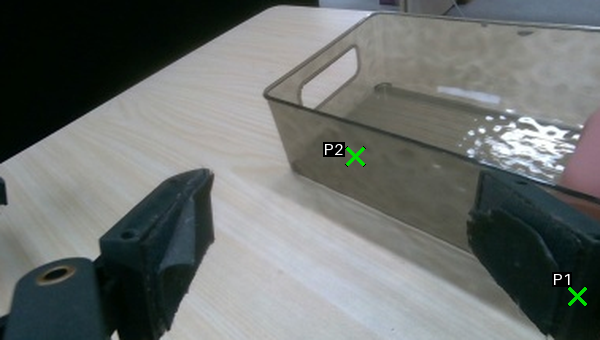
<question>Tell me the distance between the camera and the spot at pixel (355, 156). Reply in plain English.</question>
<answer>Its depth is about 8.7in.</answer>
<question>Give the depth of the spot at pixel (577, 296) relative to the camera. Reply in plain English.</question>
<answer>2.5in.</answer>
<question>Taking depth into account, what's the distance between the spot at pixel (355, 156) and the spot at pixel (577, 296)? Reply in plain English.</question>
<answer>Roughly 6.3in in a straight line.</answer>
